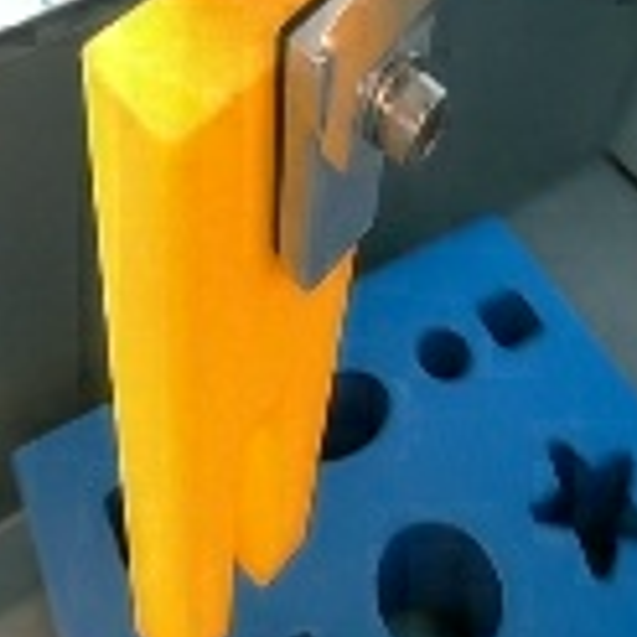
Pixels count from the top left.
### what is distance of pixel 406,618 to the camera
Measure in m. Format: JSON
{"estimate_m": 0.324}

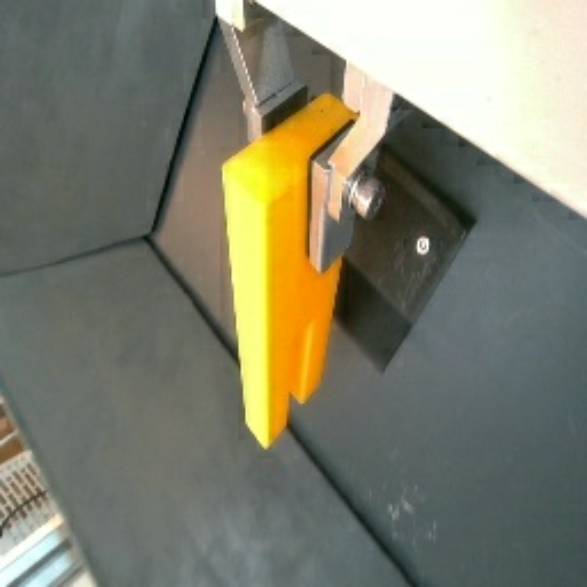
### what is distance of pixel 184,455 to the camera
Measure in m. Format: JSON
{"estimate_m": 0.368}

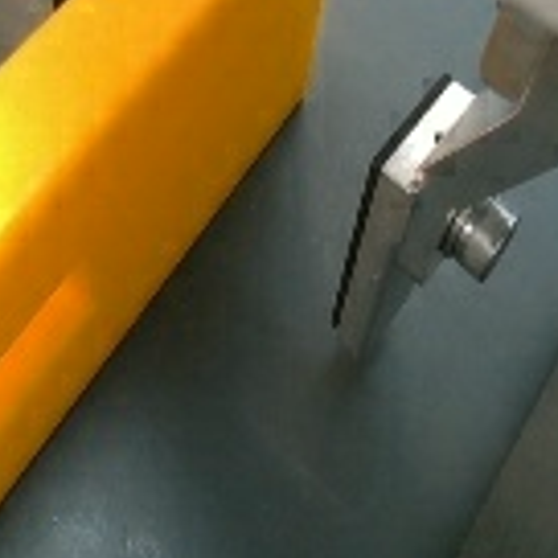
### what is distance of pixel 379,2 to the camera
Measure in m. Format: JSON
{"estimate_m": 0.186}

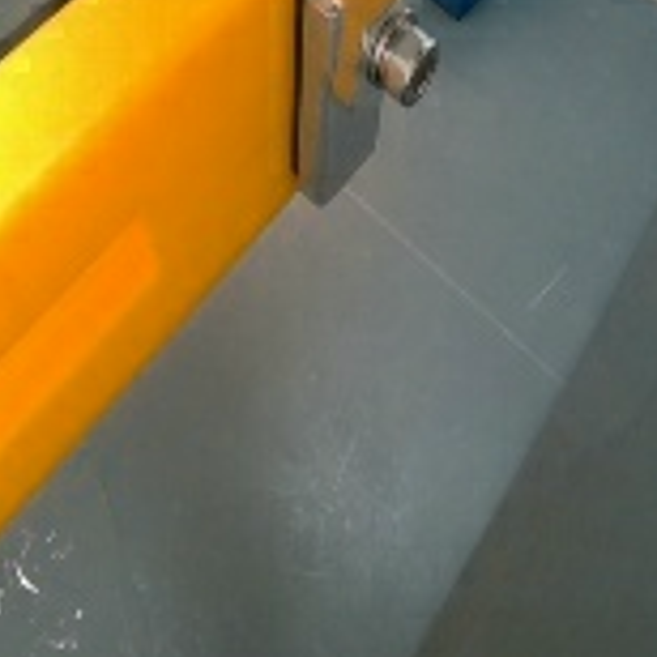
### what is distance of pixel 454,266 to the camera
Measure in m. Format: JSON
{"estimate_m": 0.344}

